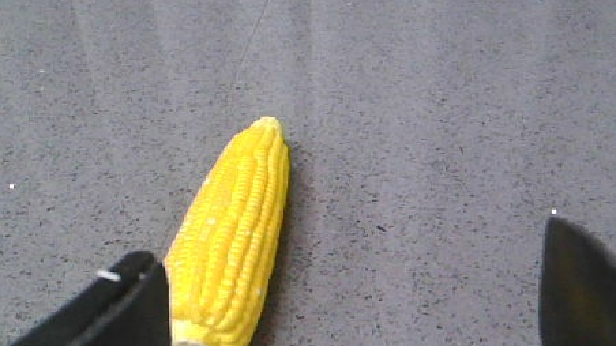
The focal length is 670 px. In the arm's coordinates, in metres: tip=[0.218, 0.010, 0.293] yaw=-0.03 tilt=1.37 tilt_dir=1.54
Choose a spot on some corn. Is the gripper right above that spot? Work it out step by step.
Corn: at (221, 252)
Going straight down, the gripper lands: below the image
Error right in the image: about -0.066 m
Error up in the image: about 0.150 m
Image right, in the arm's axes = (cos(yaw), sin(yaw)) = (cos(-0.03), sin(-0.03)) = (1.000, -0.030)
Image up, in the arm's axes = (-sin(yaw), cos(yaw)) = (0.030, 1.000)
Move = error right * image right + error up * image up = -0.066 * (1.000, -0.030) + 0.150 * (0.030, 1.000) = (-0.062, 0.152) m
New position = tip + move = (0.218, 0.010) + (-0.062, 0.152) = (0.156, 0.162) m
Length of the move = sqrt((-0.062)^2 + 0.152^2) = 0.164 m
Lined up (within 0.02 m)? 0.164 >= 0.02, so no
